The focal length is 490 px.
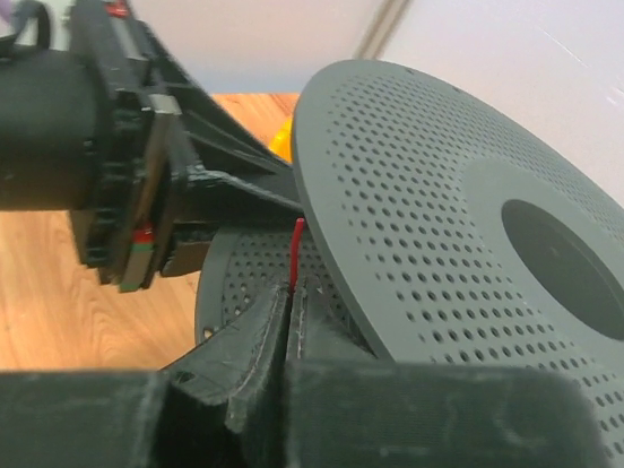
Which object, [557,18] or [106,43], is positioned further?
[557,18]

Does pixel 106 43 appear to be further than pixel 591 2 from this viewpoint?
No

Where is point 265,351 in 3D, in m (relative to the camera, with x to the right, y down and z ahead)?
(-0.009, 0.021, 0.088)

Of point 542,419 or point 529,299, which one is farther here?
point 529,299

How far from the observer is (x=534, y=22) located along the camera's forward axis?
60.0 cm

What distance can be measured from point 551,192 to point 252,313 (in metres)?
0.126

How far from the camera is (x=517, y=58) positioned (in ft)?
2.049

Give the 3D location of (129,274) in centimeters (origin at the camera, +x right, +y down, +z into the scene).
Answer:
(-6.5, 1.4, 17.1)

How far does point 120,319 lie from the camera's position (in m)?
0.382

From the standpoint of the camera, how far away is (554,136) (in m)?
0.610

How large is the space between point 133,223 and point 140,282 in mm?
30

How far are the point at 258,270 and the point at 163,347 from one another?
0.834 ft

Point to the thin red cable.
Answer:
(296,248)

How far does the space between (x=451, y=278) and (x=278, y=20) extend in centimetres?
60.7

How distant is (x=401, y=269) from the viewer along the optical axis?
0.106 meters

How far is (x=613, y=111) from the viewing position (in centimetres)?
55.5

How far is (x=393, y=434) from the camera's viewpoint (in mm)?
31

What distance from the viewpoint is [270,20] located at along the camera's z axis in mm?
632
